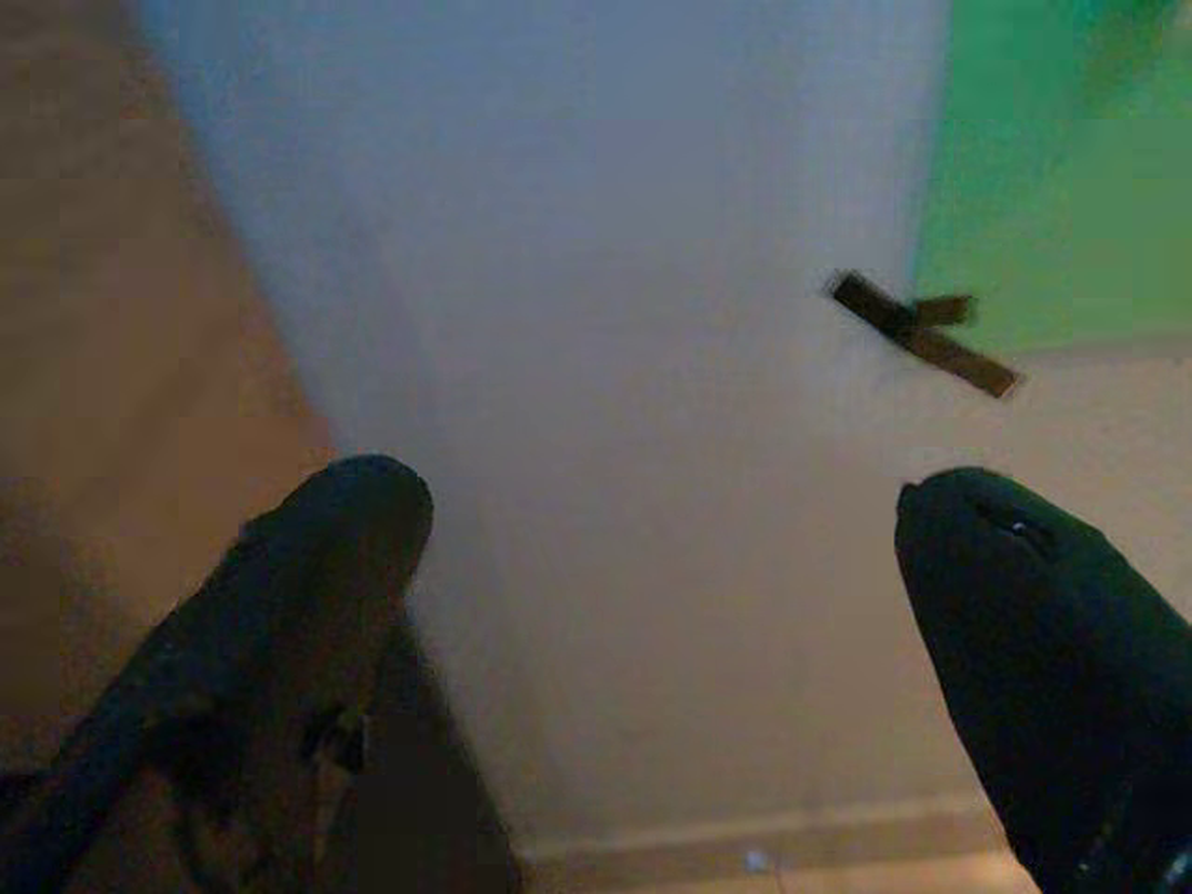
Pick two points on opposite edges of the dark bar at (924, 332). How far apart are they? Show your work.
Real span ~ 3.4 cm
Edge pixels: (913, 354), (943, 296)
Span in the image = sqrt((943 - 913)**2 + (354 - 296)**2) = 65 px
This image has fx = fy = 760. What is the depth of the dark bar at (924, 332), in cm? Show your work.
Depth = focal length * real span / span in the image = 760 * 3.4 / 65 = 39.8 cm
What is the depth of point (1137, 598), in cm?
6.6
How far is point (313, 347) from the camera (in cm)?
38.1
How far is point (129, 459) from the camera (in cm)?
28.5
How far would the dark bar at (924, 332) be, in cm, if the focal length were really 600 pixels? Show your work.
Depth = focal length * real span / span in the image = 600 * 3.4 / 65 = 31.4 cm
